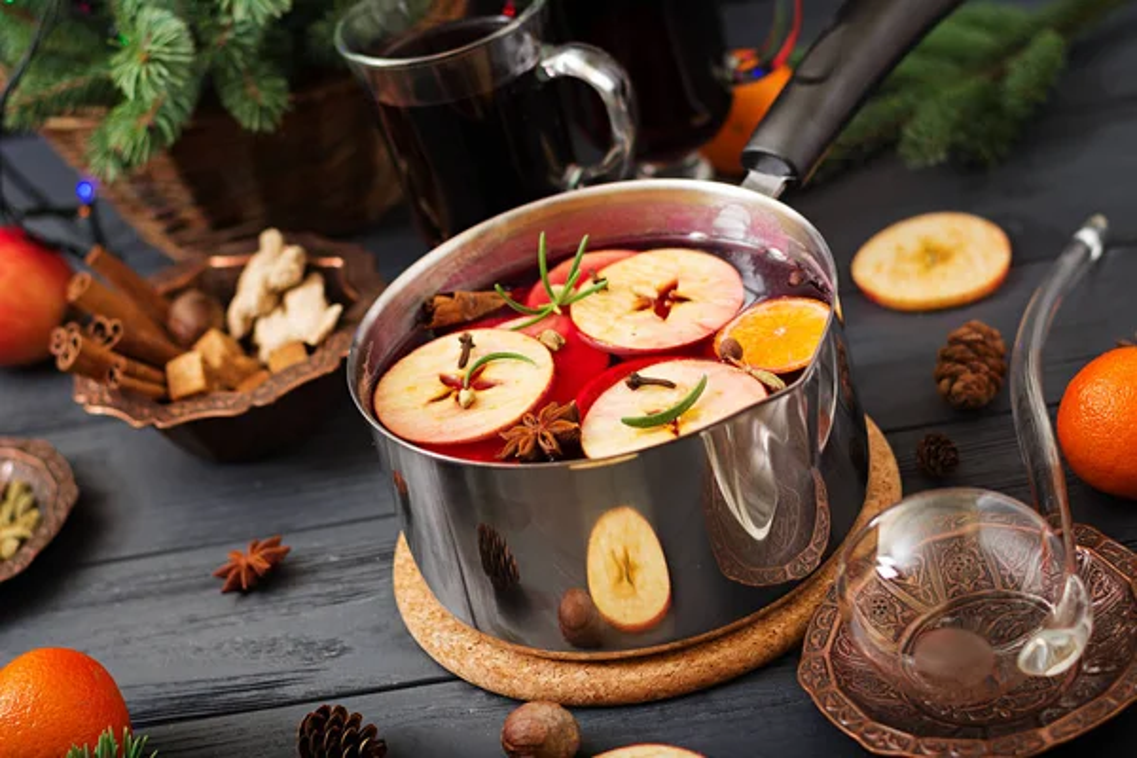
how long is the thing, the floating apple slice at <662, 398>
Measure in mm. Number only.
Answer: 70
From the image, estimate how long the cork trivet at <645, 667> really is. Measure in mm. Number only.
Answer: 190
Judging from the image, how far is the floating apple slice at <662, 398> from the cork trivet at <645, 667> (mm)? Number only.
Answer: 105
